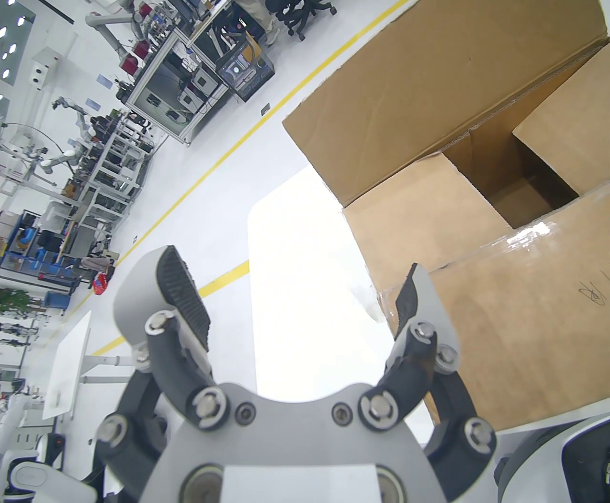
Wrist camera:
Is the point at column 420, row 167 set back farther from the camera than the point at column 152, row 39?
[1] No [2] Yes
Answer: 1
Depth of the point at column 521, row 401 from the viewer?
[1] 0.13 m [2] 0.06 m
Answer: 1
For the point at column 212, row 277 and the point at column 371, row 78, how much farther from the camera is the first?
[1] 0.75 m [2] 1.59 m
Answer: 2
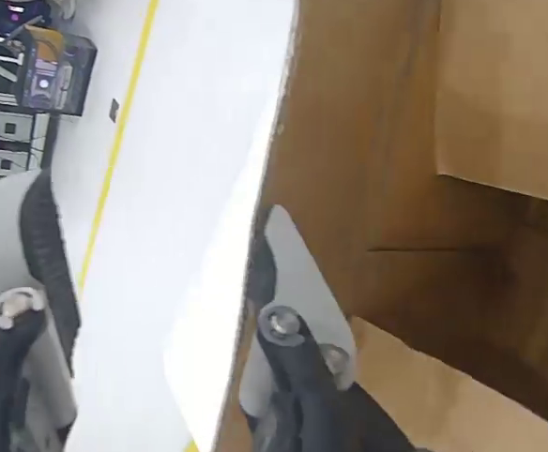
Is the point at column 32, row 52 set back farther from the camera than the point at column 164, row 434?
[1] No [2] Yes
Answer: 2
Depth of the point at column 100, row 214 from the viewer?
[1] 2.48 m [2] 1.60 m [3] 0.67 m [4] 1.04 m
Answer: 1
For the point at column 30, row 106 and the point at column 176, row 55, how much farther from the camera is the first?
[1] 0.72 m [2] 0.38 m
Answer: 1
